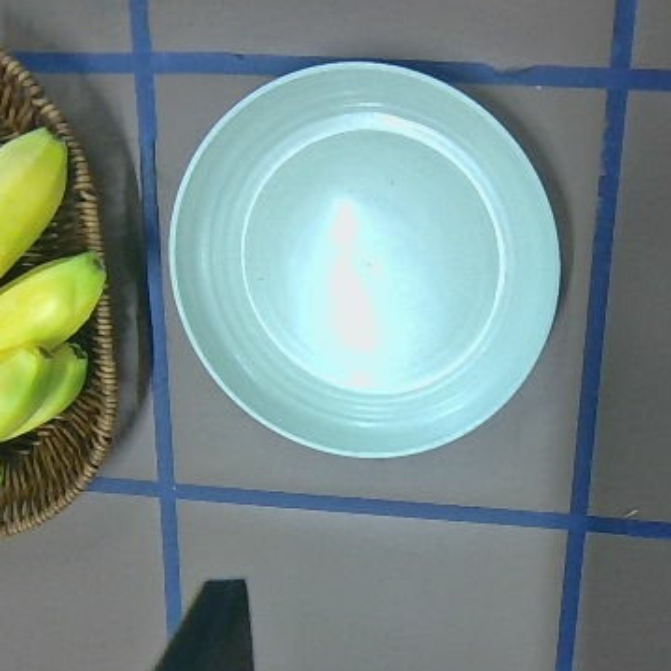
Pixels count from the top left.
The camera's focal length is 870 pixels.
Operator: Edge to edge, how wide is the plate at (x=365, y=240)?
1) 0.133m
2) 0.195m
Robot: 2
